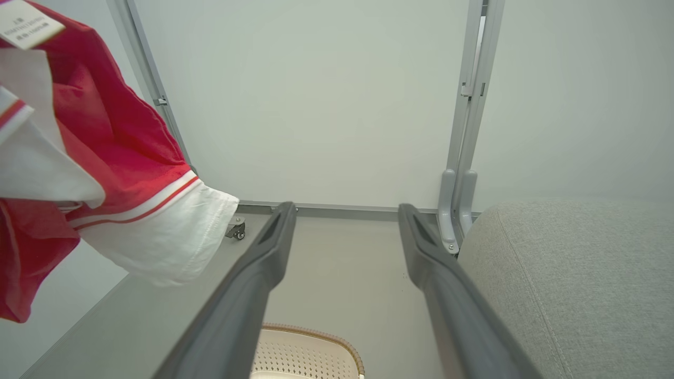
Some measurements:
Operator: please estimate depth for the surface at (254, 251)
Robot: The depth is 3.3 inches.
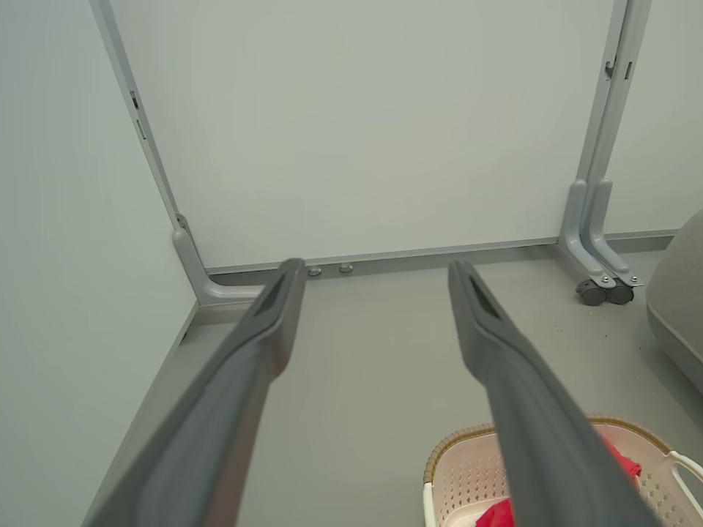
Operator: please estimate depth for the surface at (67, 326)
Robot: The depth is 17.8 inches.
